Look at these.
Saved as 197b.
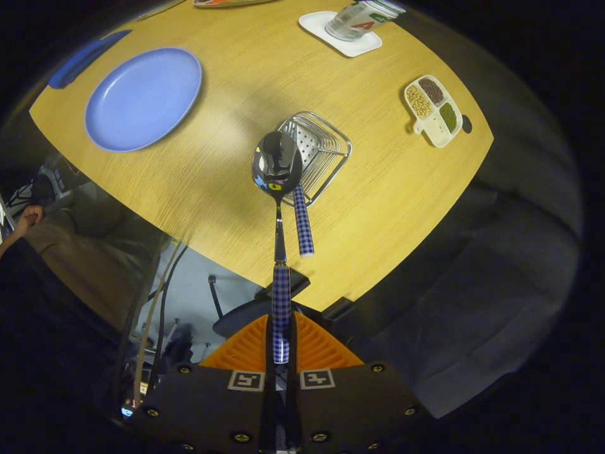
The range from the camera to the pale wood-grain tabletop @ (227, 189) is 29 cm.
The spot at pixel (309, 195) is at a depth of 32 cm.
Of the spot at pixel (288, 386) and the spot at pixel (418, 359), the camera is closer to the spot at pixel (288, 386).
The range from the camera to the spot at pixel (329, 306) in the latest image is 48 cm.
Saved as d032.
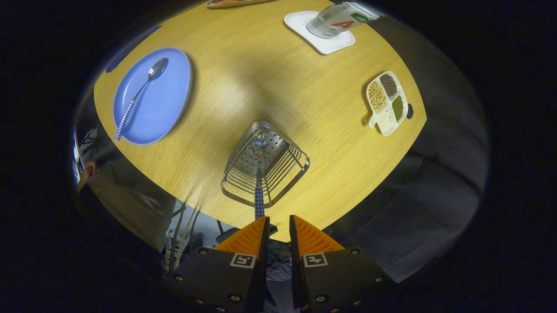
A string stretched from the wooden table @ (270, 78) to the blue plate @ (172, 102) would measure 17 cm.
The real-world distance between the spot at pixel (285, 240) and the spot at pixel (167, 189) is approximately 40 cm.
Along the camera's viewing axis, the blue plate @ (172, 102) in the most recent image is 16 cm out.
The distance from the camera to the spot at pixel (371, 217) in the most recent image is 61 cm.
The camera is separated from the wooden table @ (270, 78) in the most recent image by 19 cm.
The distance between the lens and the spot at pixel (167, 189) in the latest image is 24 cm.
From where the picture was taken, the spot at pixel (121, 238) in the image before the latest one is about 36 cm away.
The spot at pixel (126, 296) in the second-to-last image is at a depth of 29 cm.
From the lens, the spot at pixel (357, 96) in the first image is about 26 cm away.
